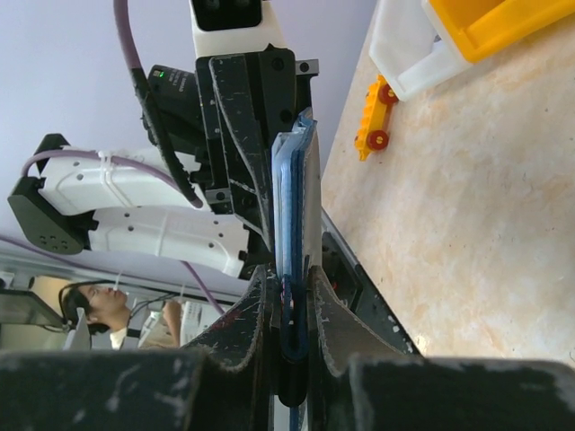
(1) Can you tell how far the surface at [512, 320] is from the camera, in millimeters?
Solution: approximately 257 mm
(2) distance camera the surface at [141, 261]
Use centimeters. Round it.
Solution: approximately 86 cm
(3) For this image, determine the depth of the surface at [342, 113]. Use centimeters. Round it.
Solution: approximately 75 cm
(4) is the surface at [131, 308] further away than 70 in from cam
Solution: no
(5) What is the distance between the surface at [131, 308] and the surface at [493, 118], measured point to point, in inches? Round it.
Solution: approximately 32 in
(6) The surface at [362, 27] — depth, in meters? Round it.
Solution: approximately 0.76 m
